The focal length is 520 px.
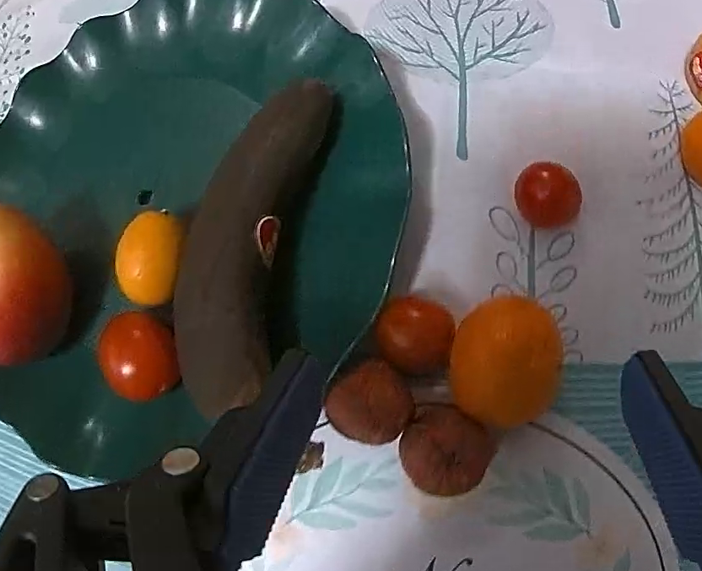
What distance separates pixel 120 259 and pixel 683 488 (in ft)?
0.644

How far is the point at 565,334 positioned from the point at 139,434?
0.177 m

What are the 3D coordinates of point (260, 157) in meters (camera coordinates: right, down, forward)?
(-0.036, -0.048, 0.195)

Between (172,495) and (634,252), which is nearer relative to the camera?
(172,495)

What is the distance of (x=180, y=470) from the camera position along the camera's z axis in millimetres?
84

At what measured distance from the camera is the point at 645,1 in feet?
0.770

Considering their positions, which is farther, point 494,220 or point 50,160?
point 50,160

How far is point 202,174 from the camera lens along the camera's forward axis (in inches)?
9.04

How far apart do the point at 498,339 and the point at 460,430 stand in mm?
34

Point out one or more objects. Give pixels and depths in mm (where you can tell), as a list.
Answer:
- lone tomato [548,194]: 189 mm
- small orange fruit [148,258]: 190 mm
- red apple [4,284]
- dark green scalloped plate [45,126]: 247 mm
- blackened banana [249,245]: 187 mm

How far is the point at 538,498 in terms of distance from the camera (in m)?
0.180

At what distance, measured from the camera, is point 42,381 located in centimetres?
20.6

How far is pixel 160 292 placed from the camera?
0.194 metres

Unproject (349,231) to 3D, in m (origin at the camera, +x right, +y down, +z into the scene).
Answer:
(-0.001, -0.021, 0.204)

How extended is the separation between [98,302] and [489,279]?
0.175 m

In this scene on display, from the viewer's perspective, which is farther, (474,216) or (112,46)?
(112,46)

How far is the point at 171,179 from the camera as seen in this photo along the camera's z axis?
231mm

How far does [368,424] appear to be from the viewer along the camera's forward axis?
0.562 ft
